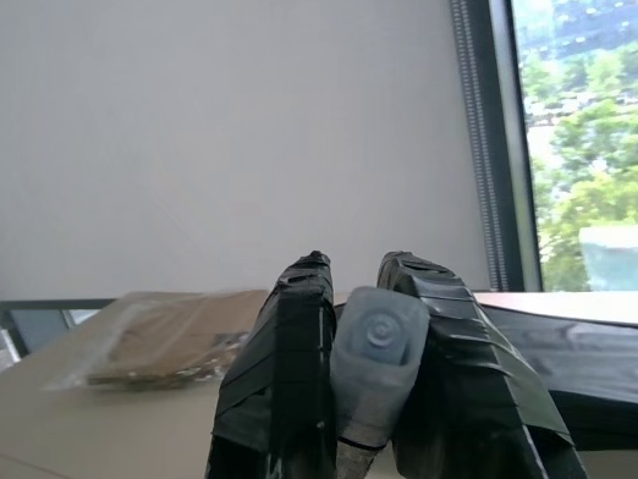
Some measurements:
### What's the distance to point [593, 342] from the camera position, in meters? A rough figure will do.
0.36m

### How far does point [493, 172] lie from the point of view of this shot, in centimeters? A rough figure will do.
68cm

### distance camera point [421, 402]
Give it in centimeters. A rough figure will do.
7cm

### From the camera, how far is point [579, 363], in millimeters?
343mm

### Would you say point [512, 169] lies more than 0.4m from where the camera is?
yes

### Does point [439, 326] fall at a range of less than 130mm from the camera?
yes

